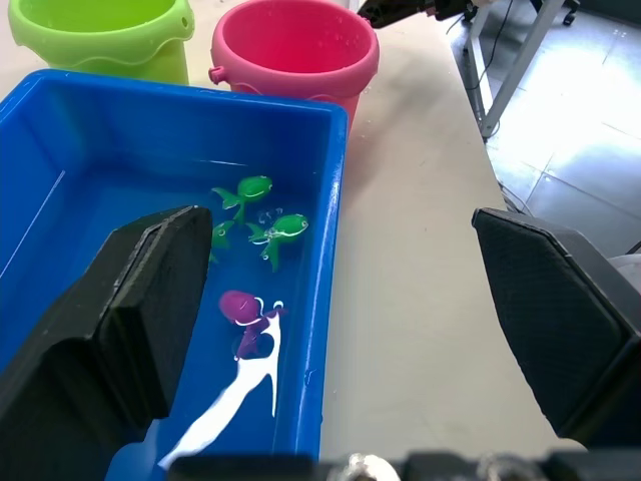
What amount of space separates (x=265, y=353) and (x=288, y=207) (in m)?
0.101

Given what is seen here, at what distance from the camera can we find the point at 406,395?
21.3 centimetres

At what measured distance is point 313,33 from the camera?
30.2 cm

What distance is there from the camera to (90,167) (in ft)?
0.872

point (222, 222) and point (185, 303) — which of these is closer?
point (185, 303)

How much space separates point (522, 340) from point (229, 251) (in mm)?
193

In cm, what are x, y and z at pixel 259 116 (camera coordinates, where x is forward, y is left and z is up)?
(24.2, 3.7, 7.5)

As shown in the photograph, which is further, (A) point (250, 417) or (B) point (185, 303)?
(A) point (250, 417)

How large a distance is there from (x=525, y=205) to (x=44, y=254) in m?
1.351

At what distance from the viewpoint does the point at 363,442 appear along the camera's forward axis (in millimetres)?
194

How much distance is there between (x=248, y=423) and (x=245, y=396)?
13 mm

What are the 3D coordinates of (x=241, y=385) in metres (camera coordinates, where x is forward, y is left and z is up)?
(0.195, 0.039, -0.073)

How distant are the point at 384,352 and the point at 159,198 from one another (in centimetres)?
17.7

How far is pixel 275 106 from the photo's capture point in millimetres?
237

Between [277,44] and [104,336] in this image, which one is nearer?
[104,336]

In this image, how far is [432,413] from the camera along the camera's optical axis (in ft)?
0.683

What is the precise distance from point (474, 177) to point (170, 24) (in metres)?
0.259

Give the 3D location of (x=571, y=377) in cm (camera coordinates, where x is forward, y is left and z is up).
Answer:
(6.5, -4.2, -2.3)

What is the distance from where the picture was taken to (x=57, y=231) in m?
0.237

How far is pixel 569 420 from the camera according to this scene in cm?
6.6

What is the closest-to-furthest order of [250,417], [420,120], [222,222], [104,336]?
[104,336] < [250,417] < [222,222] < [420,120]

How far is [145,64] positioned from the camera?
256 mm

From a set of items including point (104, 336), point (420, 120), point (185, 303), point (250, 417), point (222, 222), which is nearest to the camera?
point (104, 336)
